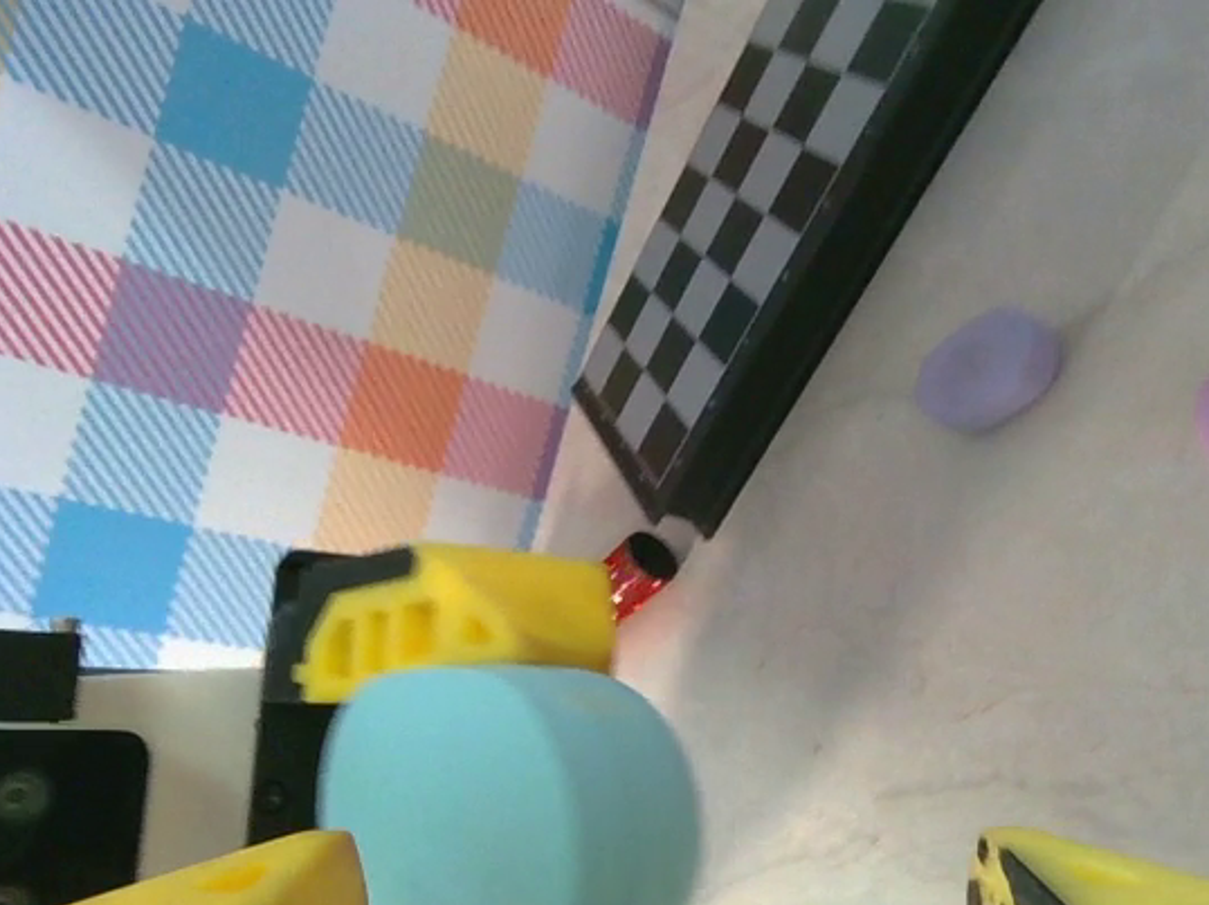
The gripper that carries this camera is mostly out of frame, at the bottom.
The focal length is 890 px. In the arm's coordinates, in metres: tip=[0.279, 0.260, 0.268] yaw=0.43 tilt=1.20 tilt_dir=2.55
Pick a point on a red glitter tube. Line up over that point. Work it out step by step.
Red glitter tube: at (643, 562)
Spot straight below the gripper: (664, 874)
Error right in the picture ≈ -0.322 m
Error up in the picture ≈ 0.218 m
Picture right, in the arm's axes = (cos(yaw), sin(yaw)) = (cos(0.43), sin(0.43)) = (0.909, 0.417)
Picture up, in the arm's axes = (-sin(yaw), cos(yaw)) = (-0.417, 0.909)
Move = error right × picture right + error up × picture up = -0.322 × (0.909, 0.417) + 0.218 × (-0.417, 0.909) = (-0.384, 0.064) m
New position = tip + move = (0.279, 0.260) + (-0.384, 0.064) = (-0.105, 0.324) m
Length of the move = √((-0.384)² + 0.064²) = 0.389 m
Lined up before moving (within 0.02 m)? 0.389 ≥ 0.02, so no
